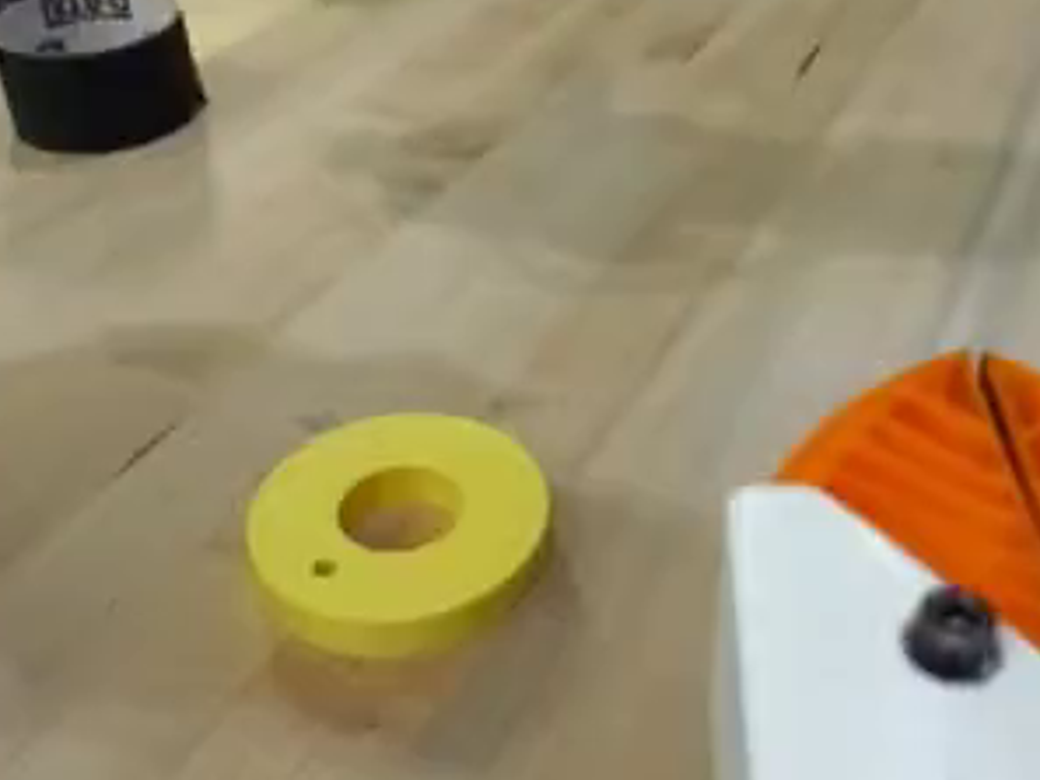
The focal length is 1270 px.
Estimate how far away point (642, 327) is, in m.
0.491
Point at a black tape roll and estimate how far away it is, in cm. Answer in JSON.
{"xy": [92, 40], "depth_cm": 59.6}
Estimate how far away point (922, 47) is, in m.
0.711
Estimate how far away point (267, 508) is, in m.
0.383
